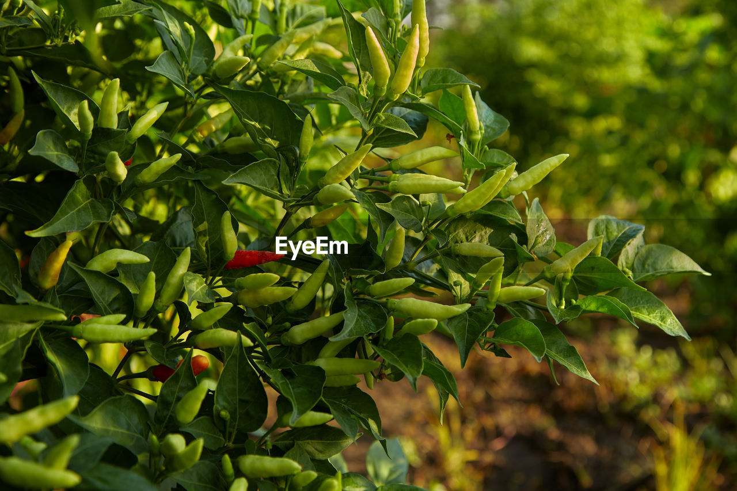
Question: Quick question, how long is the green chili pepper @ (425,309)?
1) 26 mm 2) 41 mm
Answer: 2)

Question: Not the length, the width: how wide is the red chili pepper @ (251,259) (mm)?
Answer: 8 mm

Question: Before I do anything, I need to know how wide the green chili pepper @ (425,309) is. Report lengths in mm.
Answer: 9 mm

